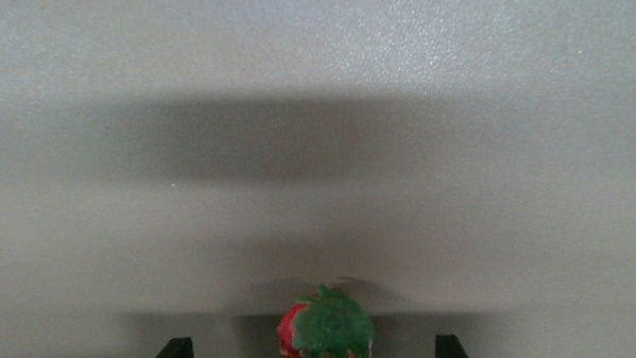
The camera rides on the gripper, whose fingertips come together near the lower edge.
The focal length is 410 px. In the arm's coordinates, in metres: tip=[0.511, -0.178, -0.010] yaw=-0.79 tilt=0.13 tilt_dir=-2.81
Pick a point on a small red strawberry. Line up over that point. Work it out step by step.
Small red strawberry: pixel (326, 329)
Where the gripper would land: (315, 342)
Error right in the image ~ 0.008 m
Error up in the image ~ 0.021 m
Image right, in the arm's axes = (cos(yaw), sin(yaw)) = (cos(-0.79), sin(-0.79)) = (0.704, -0.710)
Image up, in the arm's axes = (-sin(yaw), cos(yaw)) = (0.710, 0.704)
Move = error right * image right + error up * image up = 0.008 * (0.704, -0.710) + 0.021 * (0.710, 0.704) = (0.021, 0.009) m
Goal = tip + move = (0.511, -0.178) + (0.021, 0.009) = (0.532, -0.169) m
Length of the move = sqrt(0.021**2 + 0.009**2) = 0.023 m
Already lined up (within 0.02 m)? 0.023 >= 0.02, so no
